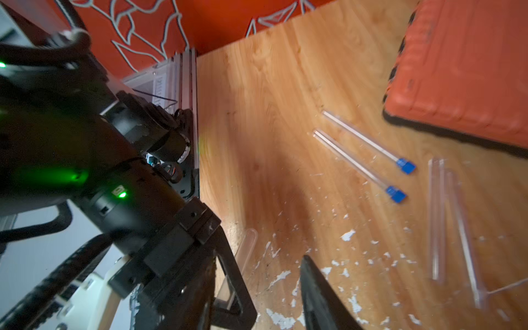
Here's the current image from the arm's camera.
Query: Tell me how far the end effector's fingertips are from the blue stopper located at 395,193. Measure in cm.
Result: 25 centimeters.
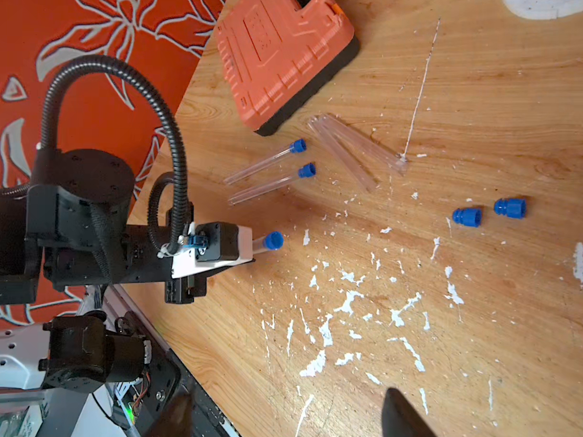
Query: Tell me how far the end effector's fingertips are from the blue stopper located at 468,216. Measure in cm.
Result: 26 centimeters.
